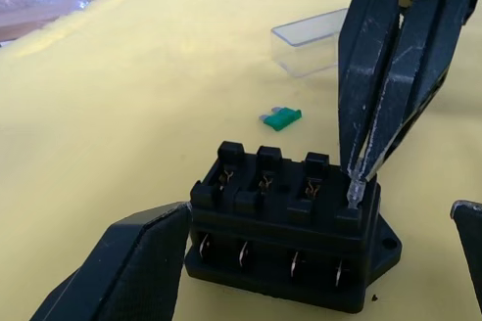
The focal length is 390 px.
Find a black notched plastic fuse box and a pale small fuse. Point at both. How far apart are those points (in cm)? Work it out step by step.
Black notched plastic fuse box: pixel (289, 228), depth ≈ 12.1 cm
Pale small fuse: pixel (354, 191), depth ≈ 11.9 cm
Gap in the image plane ≈ 2.3 cm
Depth gap = 12.1 - 11.9 = 0.2 cm
Distance = √(gap in the image plane² + depth gap²) = √(2.3² + 0.2²) = 2.3 cm
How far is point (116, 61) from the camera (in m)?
0.30
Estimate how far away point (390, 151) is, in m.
0.11
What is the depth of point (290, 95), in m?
0.24
